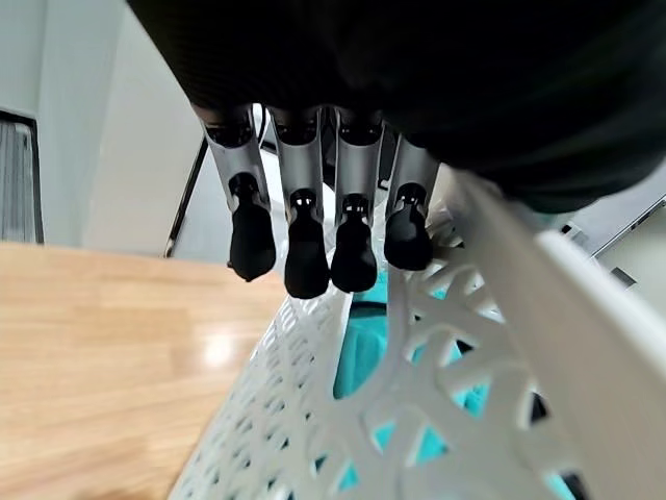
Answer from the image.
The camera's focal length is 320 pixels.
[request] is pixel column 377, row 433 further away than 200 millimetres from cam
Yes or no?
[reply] no
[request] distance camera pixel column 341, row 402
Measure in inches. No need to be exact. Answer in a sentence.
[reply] Pixel column 341, row 402 appears at a camera distance of 5 inches.
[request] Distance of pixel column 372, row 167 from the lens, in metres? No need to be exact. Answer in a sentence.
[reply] From where the picture was taken, pixel column 372, row 167 is about 0.10 metres away.
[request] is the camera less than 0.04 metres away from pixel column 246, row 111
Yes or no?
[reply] no
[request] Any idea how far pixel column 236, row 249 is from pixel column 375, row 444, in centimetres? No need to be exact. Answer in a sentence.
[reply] Pixel column 375, row 444 lies at a distance from pixel column 236, row 249 of about 8 centimetres.
